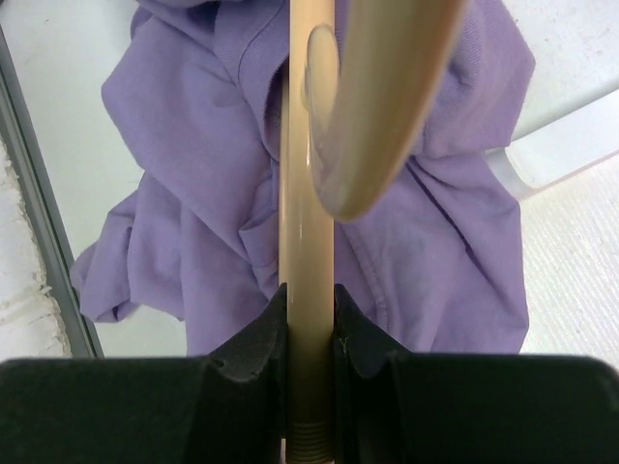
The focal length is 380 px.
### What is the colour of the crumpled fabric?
Purple.

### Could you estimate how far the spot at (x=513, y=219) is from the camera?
about 19.0 centimetres

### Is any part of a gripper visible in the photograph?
Yes, it is.

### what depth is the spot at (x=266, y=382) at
about 6.3 centimetres

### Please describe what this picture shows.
A crumpled purple fabric item lies on a pale surface, seen from above past the tan fingers and black mount of a gripper.

